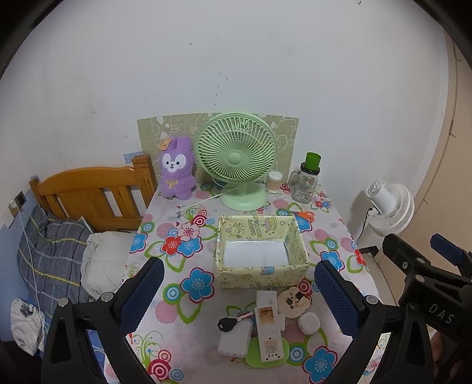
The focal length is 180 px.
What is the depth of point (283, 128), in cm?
61.7
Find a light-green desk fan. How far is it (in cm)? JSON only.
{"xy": [235, 146], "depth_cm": 42.5}
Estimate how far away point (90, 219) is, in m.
0.777
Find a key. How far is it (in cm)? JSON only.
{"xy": [227, 324], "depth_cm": 30.3}
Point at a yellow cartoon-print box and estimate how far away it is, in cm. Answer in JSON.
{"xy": [259, 251], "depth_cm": 48.2}
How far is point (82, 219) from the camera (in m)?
0.735
